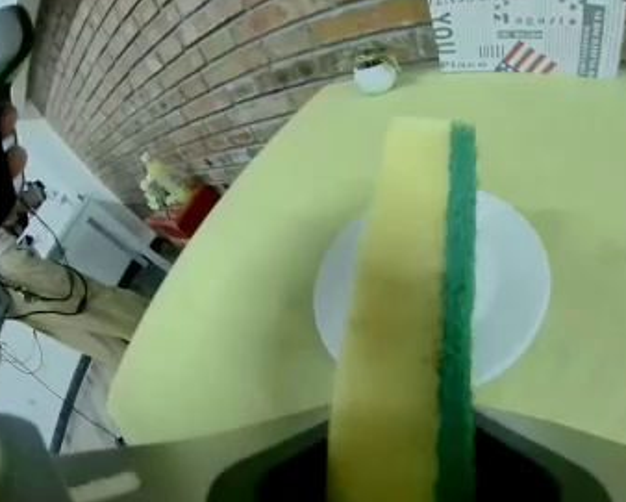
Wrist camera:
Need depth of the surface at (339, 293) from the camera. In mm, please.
191 mm.
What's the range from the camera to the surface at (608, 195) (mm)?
129 mm.
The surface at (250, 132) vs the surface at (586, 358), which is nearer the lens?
The surface at (586, 358).
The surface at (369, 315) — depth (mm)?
84 mm.
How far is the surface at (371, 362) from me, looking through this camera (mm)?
77 mm.
